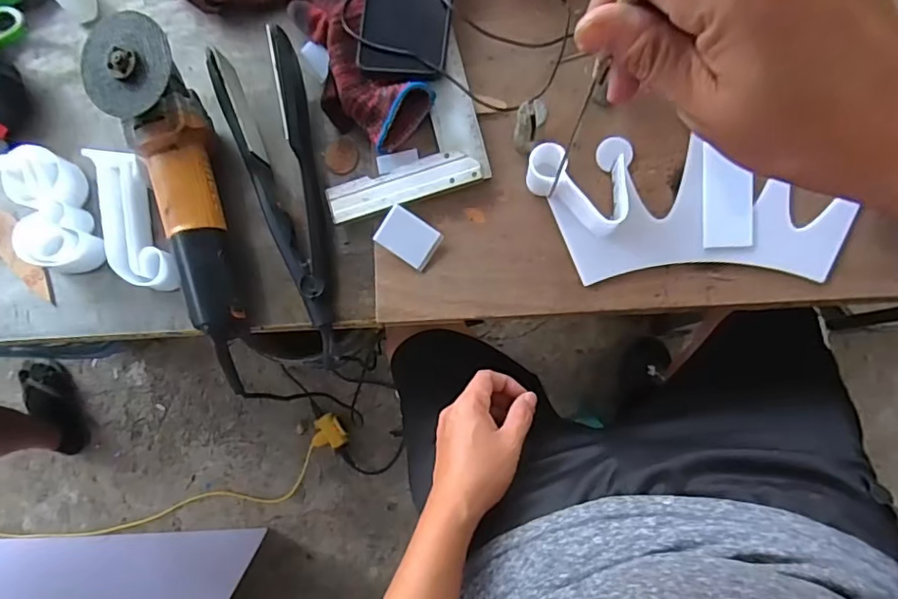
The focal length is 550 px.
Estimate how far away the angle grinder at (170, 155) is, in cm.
50.9
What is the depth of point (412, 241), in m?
0.51
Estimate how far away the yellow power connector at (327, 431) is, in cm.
127.7
